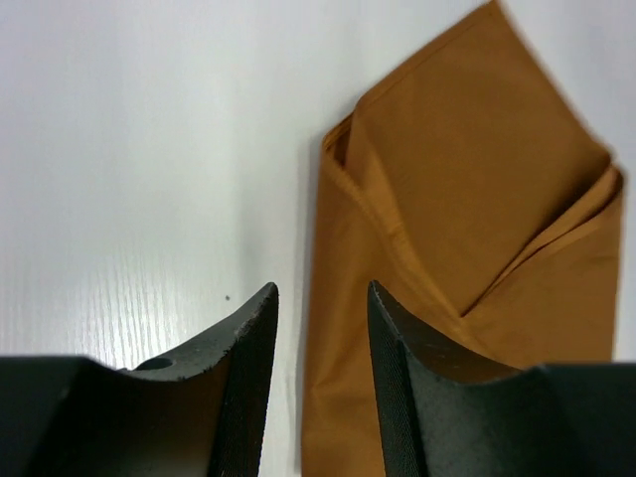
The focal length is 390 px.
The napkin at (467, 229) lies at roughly 10.9 in from the camera.
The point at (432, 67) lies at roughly 11.0 in from the camera.
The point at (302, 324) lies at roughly 9.7 in from the camera.
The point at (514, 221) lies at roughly 11.4 in from the camera.
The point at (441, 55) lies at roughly 11.1 in from the camera.
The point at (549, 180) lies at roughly 11.8 in from the camera.
